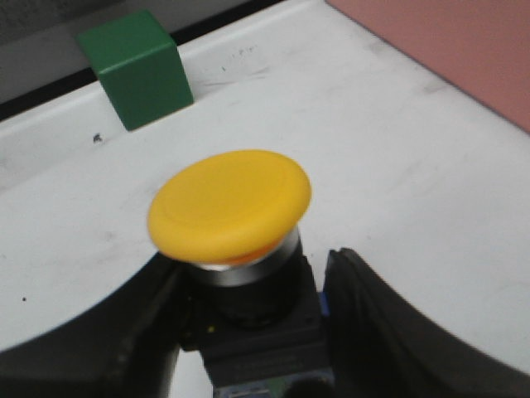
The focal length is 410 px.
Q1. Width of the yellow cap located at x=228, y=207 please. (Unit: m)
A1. 0.039 m.

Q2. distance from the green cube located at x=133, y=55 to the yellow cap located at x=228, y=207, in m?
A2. 0.173 m.

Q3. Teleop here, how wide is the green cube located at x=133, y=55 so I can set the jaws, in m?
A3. 0.047 m.

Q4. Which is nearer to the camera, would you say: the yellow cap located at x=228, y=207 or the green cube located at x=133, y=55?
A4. The yellow cap.

